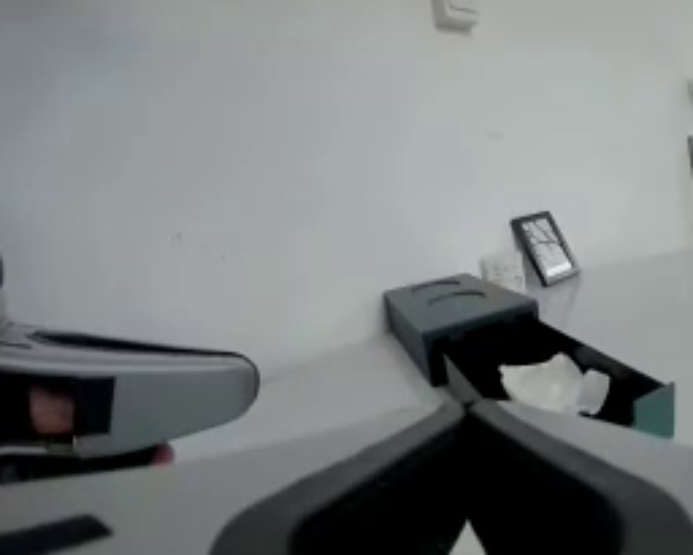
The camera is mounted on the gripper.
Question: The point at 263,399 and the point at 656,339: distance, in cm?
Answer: ~49.7 centimeters

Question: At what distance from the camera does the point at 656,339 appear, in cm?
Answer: ~41.9 centimeters

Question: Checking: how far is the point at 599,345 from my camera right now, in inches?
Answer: ~17.9 inches

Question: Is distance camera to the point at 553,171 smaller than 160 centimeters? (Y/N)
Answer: Y

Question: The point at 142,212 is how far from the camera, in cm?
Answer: ~55.1 centimeters

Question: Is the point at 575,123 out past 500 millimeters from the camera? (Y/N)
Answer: Y

